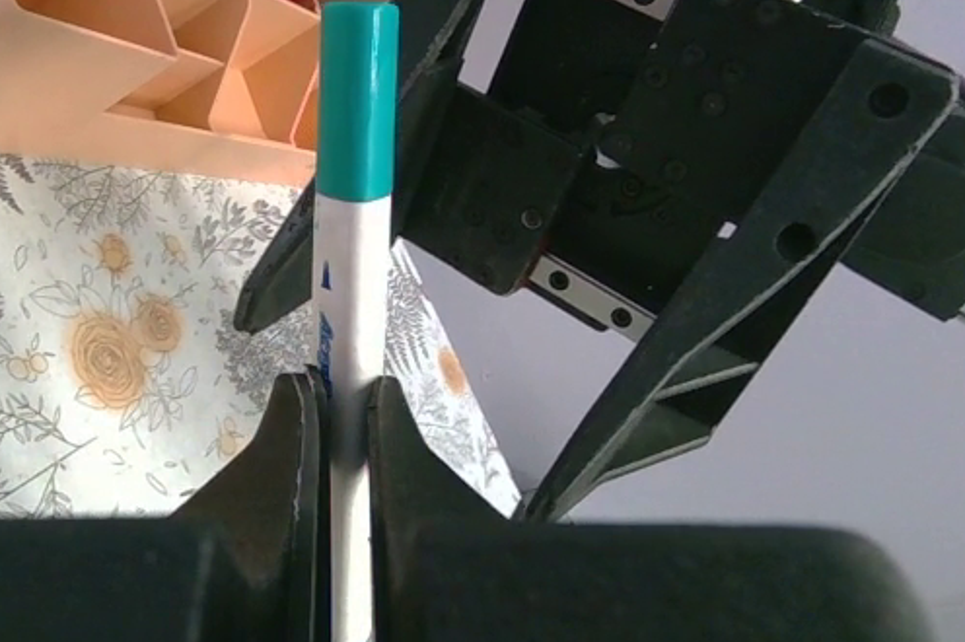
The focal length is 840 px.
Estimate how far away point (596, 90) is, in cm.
22.0
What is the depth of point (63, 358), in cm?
34.3
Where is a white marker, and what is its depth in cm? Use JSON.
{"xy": [358, 26], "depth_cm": 12.5}
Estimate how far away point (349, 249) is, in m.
0.132
